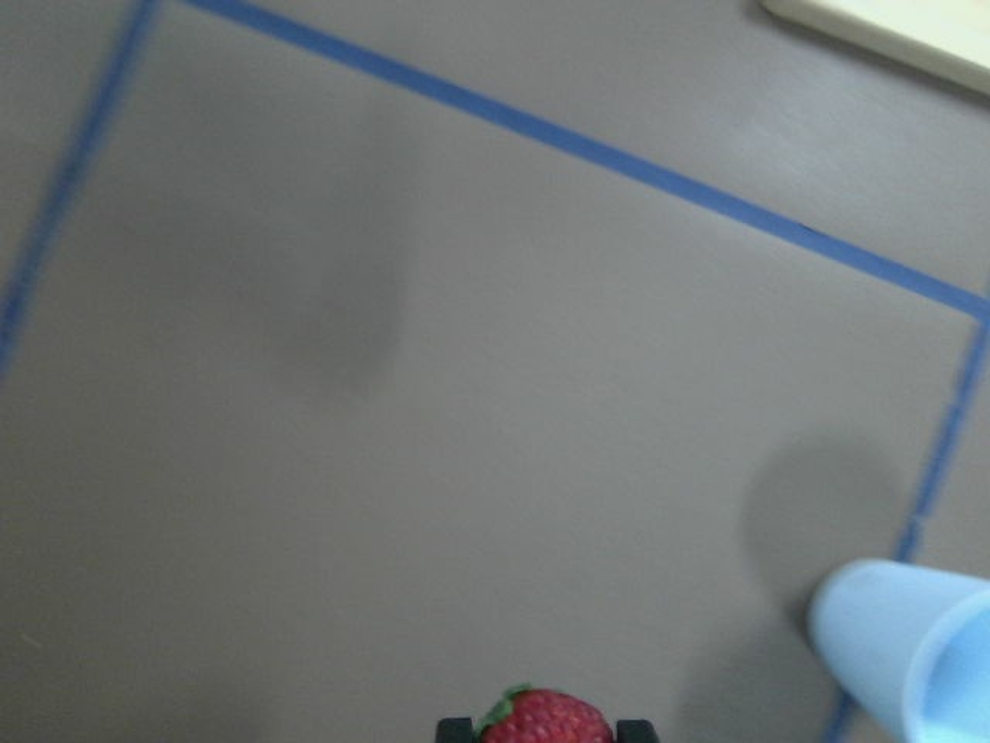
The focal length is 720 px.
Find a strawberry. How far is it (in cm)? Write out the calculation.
Position in the image: (531, 715)
Opposite edges: (489, 713), (599, 713)
Span in pixels = 599 - 489 = 110 px
Physical span ≈ 2.4 cm
Depth = focal length * physical span / span in pixels = 720 * 2.4 / 110 = 15.7 cm
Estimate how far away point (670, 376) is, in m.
0.319
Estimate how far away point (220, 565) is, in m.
0.301
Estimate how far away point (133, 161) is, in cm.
29.7
